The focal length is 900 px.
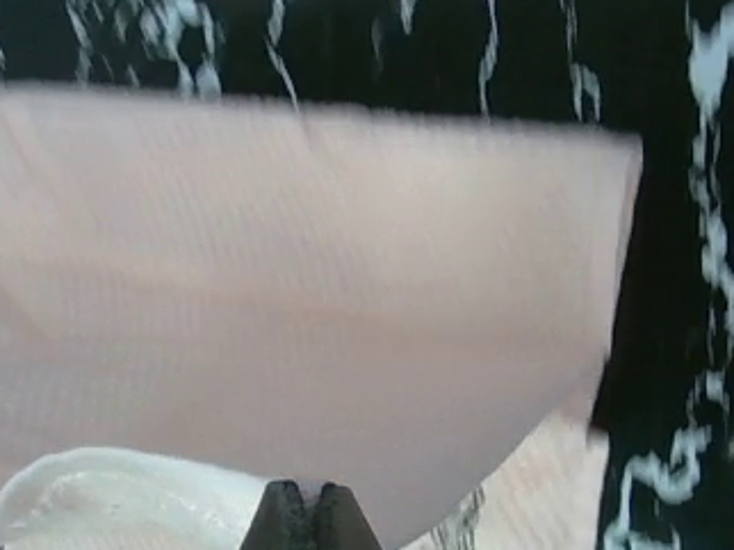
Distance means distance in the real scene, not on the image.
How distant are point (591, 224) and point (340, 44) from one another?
0.108 metres

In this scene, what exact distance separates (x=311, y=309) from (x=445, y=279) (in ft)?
0.165

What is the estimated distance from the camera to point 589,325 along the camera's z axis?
0.290 metres

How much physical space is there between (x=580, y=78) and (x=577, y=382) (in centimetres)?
9.6

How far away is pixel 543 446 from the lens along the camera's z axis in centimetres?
29.2

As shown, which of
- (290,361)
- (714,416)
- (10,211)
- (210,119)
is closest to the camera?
(714,416)

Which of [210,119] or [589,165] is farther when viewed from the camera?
[210,119]

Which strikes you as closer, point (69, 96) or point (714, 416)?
point (714, 416)

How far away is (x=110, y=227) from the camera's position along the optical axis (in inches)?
13.83

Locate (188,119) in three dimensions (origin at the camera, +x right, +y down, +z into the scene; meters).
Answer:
(-0.068, -0.058, 0.344)

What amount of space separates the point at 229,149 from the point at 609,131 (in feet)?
0.444

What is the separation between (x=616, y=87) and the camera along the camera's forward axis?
0.292m

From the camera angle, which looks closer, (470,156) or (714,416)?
(714,416)

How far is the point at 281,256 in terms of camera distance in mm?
329

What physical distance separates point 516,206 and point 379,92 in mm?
63

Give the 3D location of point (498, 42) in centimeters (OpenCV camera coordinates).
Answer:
(4.2, -7.5, 30.6)

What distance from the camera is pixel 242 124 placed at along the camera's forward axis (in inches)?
13.23

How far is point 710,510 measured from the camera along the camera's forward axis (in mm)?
275

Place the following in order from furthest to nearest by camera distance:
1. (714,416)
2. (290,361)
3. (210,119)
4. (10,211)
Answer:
(10,211)
(210,119)
(290,361)
(714,416)

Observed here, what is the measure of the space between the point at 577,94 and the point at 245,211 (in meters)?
0.123

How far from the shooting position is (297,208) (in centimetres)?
32.7

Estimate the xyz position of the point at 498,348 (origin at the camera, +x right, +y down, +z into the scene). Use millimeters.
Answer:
(43, 24, 297)

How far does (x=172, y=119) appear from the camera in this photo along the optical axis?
346 mm
